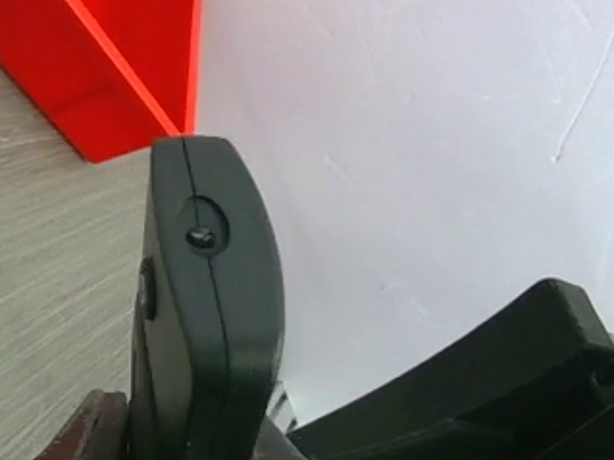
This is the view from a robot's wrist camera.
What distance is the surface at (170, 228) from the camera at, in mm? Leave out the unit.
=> 86
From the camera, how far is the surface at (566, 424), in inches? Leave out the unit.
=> 7
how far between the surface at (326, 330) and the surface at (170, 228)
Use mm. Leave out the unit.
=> 681
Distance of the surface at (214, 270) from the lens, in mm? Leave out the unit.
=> 84
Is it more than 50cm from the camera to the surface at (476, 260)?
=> Yes
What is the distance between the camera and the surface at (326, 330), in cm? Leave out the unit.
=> 76
